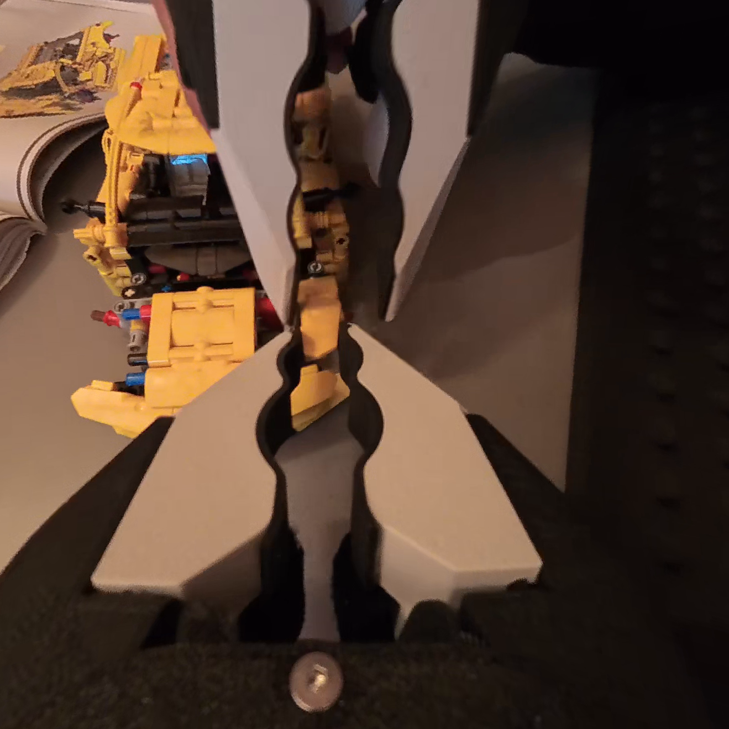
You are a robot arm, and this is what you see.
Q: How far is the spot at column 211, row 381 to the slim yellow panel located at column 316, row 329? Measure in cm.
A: Just about 4.4 cm.
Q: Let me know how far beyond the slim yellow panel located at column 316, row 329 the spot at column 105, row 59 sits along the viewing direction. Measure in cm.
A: Around 17.6 cm, I think.
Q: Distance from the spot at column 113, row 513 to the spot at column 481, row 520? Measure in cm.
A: About 6.0 cm, straight-line.
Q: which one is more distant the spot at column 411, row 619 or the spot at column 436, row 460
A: The spot at column 436, row 460 is more distant.
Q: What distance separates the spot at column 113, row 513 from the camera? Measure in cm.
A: The camera is 6.9 cm from the spot at column 113, row 513.
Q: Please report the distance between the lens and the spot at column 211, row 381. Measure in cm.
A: Roughly 15.8 cm from the viewpoint.
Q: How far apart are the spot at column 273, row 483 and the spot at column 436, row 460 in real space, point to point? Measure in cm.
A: Approximately 3.1 cm.
